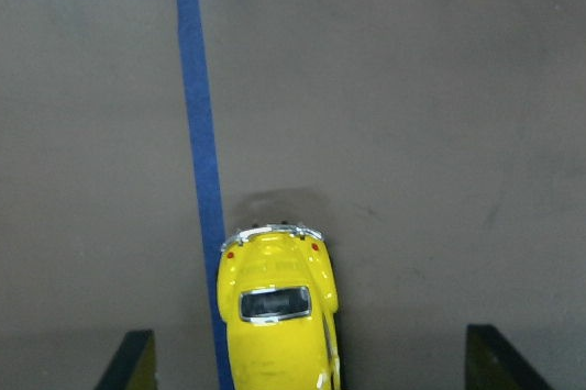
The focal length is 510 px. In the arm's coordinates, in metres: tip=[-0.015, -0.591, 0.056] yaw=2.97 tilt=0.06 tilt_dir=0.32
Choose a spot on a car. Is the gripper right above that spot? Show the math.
Car: at (275, 283)
Spot straight below the gripper: (307, 312)
Offset right in the image ≈ -0.011 m
Offset up in the image ≈ 0.009 m
Image right, in the arm's axes = (cos(yaw), sin(yaw)) = (cos(2.97), sin(2.97)) = (-0.985, 0.171)
Image up, in the arm's axes = (-sin(yaw), cos(yaw)) = (-0.171, -0.985)
Move = offset right · image right + offset up · image up = -0.011 · (-0.985, 0.171) + 0.009 · (-0.171, -0.985) = (0.009, -0.011) m
Goal = tip + move = (-0.015, -0.591) + (0.009, -0.011) = (-0.006, -0.602) m
Distance to move = √(0.009² + (-0.011)²) = 0.014 m
Lined up (within 0.02 m)? 0.014 < 0.02, so yes
